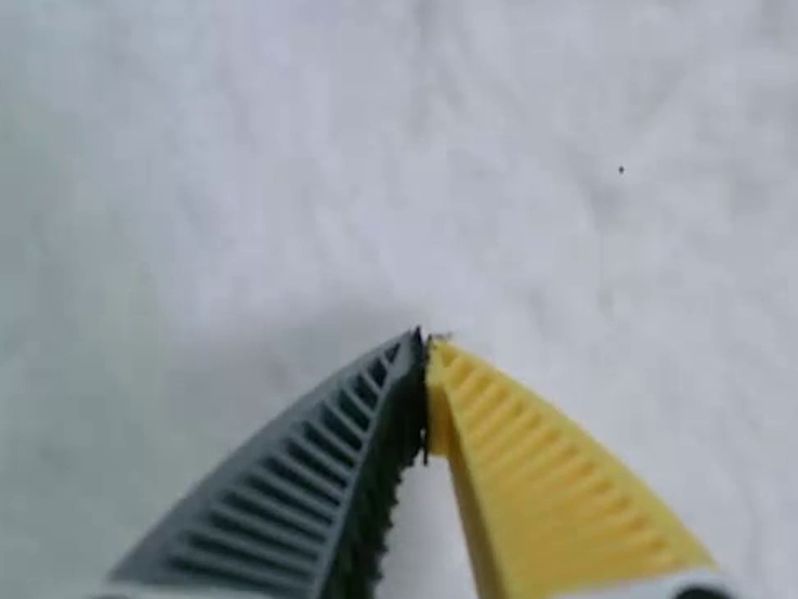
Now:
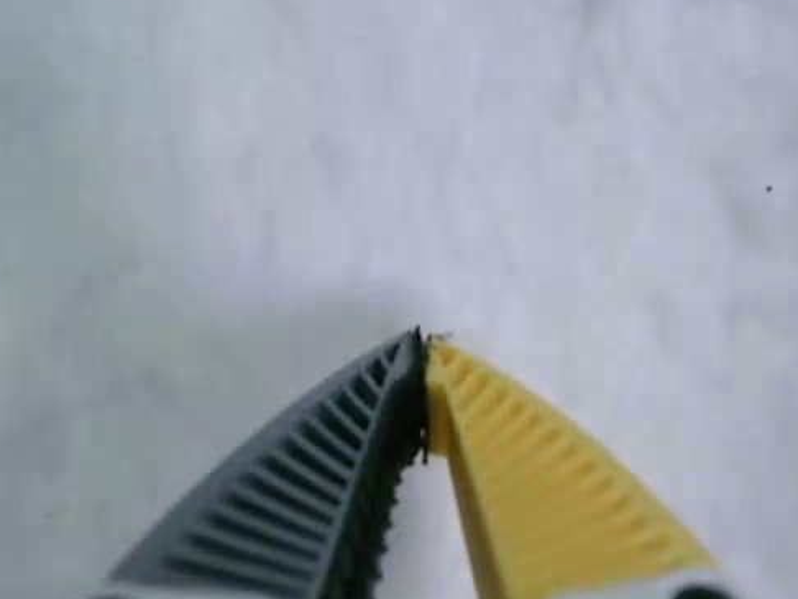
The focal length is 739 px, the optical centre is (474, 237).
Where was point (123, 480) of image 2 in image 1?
[35, 560]
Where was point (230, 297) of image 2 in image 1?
[114, 362]
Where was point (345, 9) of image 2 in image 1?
[187, 57]
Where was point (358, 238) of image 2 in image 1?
[232, 282]
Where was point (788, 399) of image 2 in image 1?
[672, 371]
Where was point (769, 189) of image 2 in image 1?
[623, 169]
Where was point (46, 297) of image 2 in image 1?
out of view
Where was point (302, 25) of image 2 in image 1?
[148, 80]
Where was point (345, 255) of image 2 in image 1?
[222, 300]
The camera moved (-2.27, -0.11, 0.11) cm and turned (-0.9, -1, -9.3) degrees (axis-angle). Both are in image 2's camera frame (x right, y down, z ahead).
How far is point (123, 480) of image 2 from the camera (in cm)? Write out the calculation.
Same point in image 1: (35, 560)
Lens distortion: small
Corrected for the turn = (35, 560) rotated by (0.9, 1, 9.3) degrees = (10, 470)
Shift in x = 10 - 123 = -113 px
Pixels from centre = 10 - 474 = -464 px
Depth = (focal length × move right - pixels from centre × move ahead) / shift = (739 × (-2.27) - (-464) × 0.11) / (-113) = (-1677.53 - (-51.04)) / (-113) = -1626.49 / (-113) = 14.4 cm
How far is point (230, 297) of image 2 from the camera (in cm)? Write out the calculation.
Same point in image 1: (114, 362)
Lens distortion: small
Corrected for the turn = (114, 362) rotated by (0.9, 1, 9.3) degrees = (116, 291)
Shift in x = 116 - 230 = -114 px
Pixels from centre = 116 - 474 = -358 px
Depth = (focal length × move right - pixels from centre × move ahead) / shift = (739 × (-2.27) - (-358) × 0.11) / (-114) = (-1677.53 - (-39.38)) / (-114) = -1638.15 / (-114) = 14.4 cm
